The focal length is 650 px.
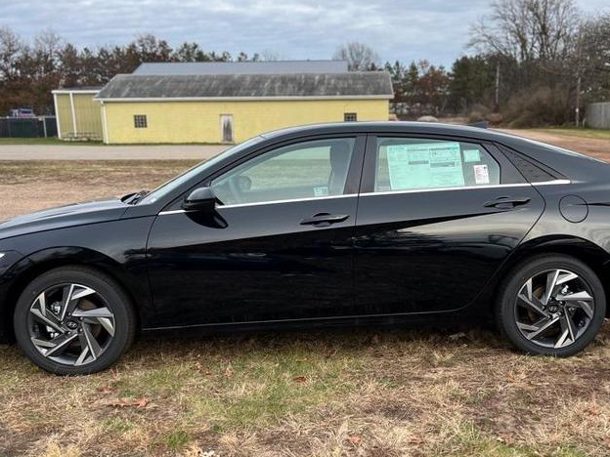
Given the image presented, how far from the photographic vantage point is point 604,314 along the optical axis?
13.6ft

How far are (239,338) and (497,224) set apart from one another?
2004 millimetres

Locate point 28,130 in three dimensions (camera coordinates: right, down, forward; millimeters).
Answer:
(-23654, -8383, 57645)

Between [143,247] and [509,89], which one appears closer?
[143,247]

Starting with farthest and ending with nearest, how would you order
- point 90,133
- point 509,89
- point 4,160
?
1. point 509,89
2. point 90,133
3. point 4,160

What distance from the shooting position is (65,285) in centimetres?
397

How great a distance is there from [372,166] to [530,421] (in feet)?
5.91

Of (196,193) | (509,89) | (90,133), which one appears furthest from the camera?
(509,89)

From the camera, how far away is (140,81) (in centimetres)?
4426

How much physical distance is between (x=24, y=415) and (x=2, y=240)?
109cm

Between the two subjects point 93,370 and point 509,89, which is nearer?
point 93,370

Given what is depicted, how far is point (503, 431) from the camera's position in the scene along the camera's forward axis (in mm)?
3235

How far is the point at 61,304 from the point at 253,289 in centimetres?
116

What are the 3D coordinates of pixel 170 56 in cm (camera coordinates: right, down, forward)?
(-1505, -1937, 7503)

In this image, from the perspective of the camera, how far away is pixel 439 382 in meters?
3.87

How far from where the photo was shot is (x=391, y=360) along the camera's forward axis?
4.24 metres

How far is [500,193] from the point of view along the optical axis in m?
4.12

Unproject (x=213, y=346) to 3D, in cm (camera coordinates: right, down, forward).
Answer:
(-64, 83, 459)

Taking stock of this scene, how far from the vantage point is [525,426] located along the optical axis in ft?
10.7

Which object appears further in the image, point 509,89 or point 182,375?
point 509,89

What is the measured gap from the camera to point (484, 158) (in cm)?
425

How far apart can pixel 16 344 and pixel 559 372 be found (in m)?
3.46

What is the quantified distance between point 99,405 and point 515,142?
3082 millimetres
